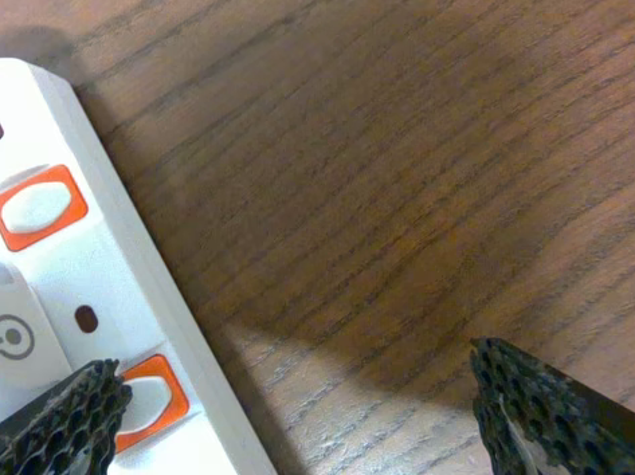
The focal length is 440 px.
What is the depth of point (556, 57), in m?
0.100
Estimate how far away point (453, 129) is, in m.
0.105
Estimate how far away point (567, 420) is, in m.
0.069
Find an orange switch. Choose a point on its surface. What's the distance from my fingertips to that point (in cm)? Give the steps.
Where the fingertips would meet: at (279, 391), depth ~ 9.5 cm
Orange switch: at (152, 372), depth ~ 10.3 cm
Ahead = object depth - fingertip depth = 10.3 - 9.5 = 0.8 cm
Right of the fingertips ~ -3.0 cm
Down from the fingertips ~ -0.2 cm
Straight-line distance = sqrt(ahead**2 + right**2 + down**2) = sqrt(0.8**2 + (-3.0)**2 + (-0.2)**2) = 3.1 cm
